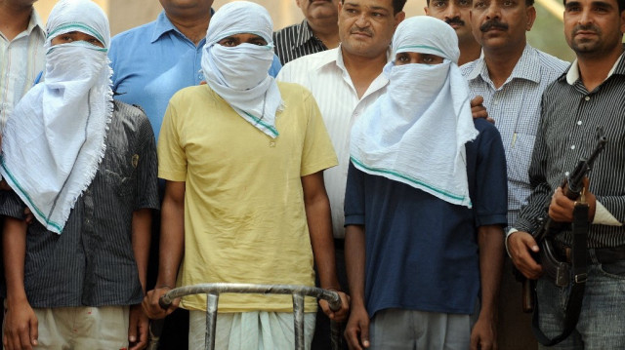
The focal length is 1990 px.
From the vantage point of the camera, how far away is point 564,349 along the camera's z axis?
8586 millimetres

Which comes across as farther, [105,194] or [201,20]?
[201,20]

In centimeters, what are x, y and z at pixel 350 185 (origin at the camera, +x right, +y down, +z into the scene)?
(17, 5, 884)

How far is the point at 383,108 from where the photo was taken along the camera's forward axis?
9.01 meters

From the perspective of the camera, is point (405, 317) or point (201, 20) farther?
point (201, 20)

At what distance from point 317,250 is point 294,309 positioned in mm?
1561

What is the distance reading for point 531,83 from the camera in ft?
33.3

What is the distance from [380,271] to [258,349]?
0.66 m

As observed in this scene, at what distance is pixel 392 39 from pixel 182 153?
1733 millimetres

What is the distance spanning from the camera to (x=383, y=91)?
9.90m

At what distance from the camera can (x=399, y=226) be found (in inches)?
334

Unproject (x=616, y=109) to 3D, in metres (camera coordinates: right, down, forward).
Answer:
(1.31, -0.28, 8.56)

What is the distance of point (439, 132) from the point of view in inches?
345

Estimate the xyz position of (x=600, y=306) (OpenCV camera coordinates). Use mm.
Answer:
(1203, 551, 8328)

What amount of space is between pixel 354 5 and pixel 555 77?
1091 millimetres

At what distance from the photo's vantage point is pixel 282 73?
1020 cm

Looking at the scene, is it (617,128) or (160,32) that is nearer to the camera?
(617,128)

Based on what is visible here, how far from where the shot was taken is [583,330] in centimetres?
842

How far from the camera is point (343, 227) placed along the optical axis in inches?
378

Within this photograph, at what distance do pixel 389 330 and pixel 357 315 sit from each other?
15 cm

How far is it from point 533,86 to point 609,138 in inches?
67.1
